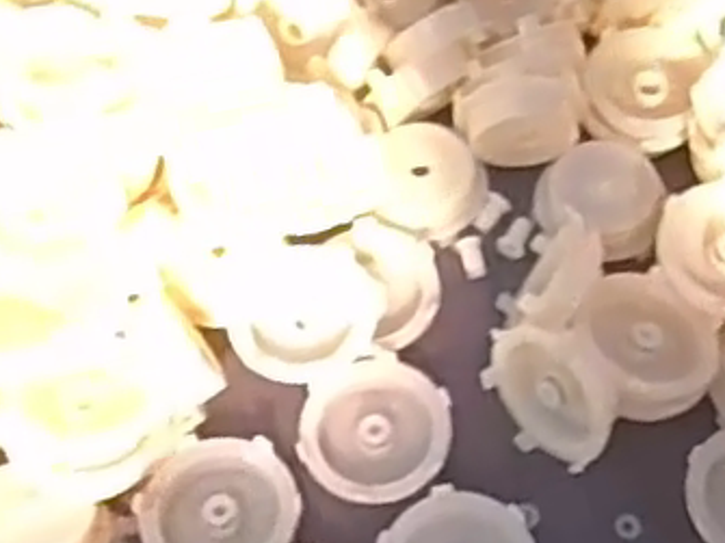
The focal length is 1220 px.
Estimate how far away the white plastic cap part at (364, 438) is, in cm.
44.9
